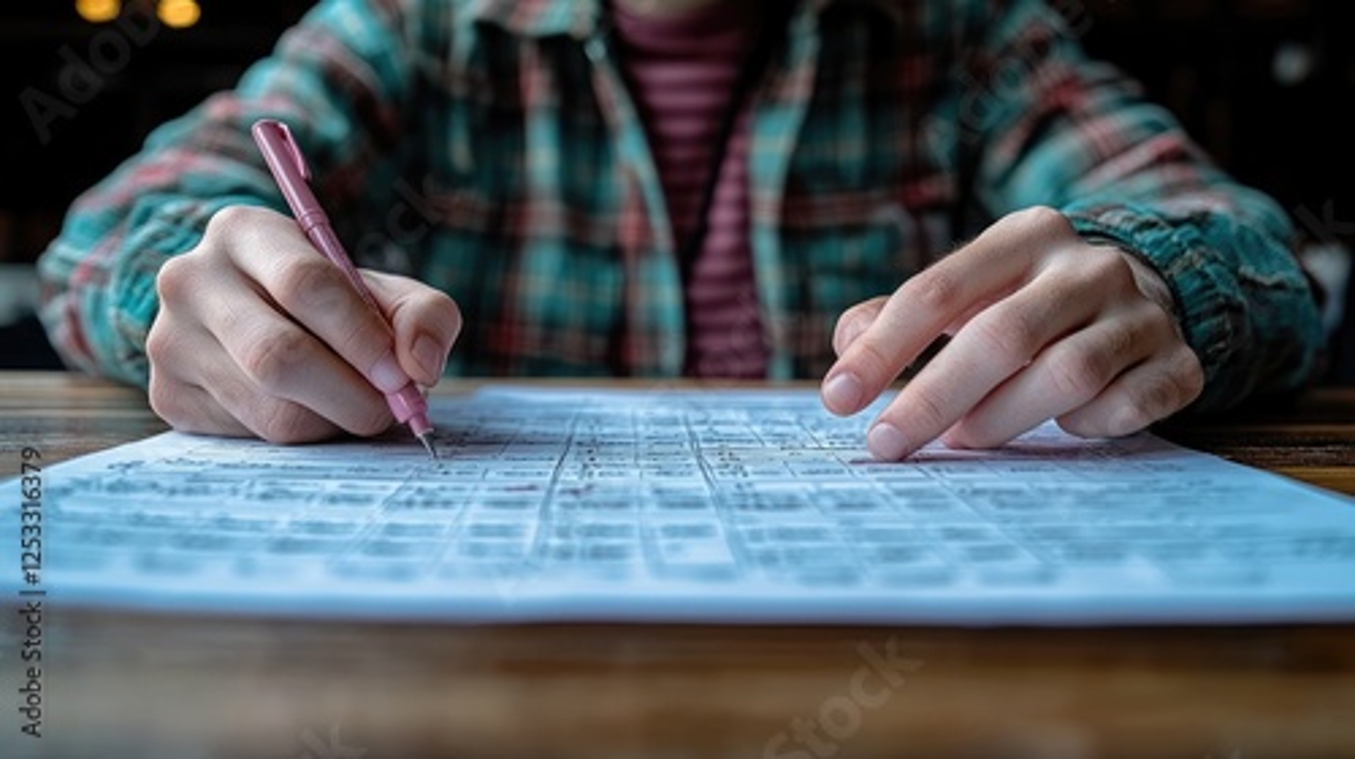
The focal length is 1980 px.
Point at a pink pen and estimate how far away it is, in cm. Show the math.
Position in the image: (331, 250)
Edges: (264, 120), (434, 456)
Size in pixels = sqrt((434 - 264)^2 + (456 - 120)^2) = 377 px
Actual size ≈ 12.2 cm
Depth = focal length * actual size / size in pixels = 1980 * 12.2 / 377 = 64.1 cm
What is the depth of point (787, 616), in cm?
41.8
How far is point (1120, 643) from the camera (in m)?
0.41
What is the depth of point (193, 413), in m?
0.64
